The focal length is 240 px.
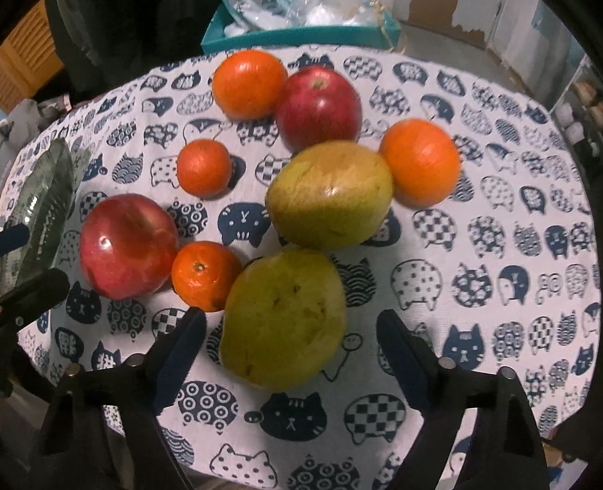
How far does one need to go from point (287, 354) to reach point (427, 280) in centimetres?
11.6

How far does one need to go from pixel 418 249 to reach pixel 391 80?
179 millimetres

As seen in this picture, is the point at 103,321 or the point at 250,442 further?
the point at 103,321

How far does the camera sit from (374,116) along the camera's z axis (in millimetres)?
198

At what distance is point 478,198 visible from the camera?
17.2 centimetres

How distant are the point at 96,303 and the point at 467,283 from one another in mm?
302

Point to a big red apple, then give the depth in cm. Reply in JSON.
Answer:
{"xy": [127, 247], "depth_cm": 10.9}

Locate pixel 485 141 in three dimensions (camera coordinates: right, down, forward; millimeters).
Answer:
(195, -109, 185)

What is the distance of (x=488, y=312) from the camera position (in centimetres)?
14.2

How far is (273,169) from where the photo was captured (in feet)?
0.626

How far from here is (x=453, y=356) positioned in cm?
13.4

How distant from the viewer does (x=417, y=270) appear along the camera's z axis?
15.9 cm

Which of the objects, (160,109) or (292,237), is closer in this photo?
(292,237)

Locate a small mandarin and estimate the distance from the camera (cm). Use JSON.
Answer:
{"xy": [206, 274], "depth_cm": 12.5}

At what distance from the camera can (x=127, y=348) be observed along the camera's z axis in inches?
5.57

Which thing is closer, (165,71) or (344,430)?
(344,430)

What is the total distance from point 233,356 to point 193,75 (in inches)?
11.77

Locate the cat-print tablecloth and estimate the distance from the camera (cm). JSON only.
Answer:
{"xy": [497, 237], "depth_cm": 15.9}

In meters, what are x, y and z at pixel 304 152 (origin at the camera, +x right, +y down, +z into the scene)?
(0.002, -0.051, 0.128)

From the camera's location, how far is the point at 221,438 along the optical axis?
0.109 metres
